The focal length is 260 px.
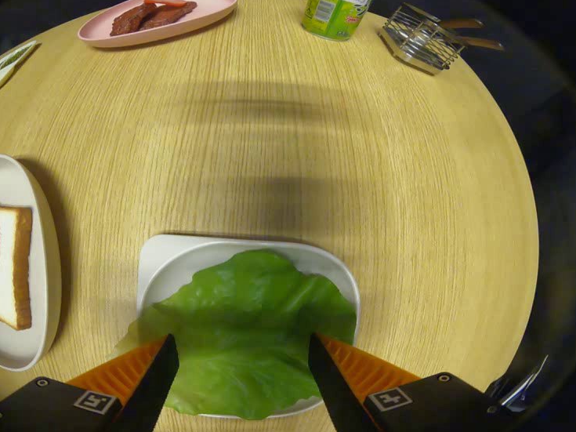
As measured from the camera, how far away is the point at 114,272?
0.14 m

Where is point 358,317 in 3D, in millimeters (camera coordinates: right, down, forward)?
(50, 77, 158)

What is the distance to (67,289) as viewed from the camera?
128 millimetres

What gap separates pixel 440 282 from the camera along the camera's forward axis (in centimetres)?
18.2

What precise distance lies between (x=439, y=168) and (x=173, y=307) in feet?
0.85

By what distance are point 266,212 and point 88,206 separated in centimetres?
13.1

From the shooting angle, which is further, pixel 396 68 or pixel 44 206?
pixel 396 68

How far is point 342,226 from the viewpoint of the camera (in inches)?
6.99

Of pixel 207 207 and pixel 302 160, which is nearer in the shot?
pixel 207 207

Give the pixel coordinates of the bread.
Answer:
(9, 271)

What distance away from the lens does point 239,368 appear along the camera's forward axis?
13.0 cm

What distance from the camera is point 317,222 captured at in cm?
17.5

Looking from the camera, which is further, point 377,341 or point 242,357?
point 377,341

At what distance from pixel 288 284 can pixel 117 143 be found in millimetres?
176

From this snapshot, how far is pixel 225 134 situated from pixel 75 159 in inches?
5.00

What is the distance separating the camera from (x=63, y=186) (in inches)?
5.71

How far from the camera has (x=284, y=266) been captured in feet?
0.50

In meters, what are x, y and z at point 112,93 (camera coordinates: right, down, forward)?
(-0.153, -0.137, 0.171)
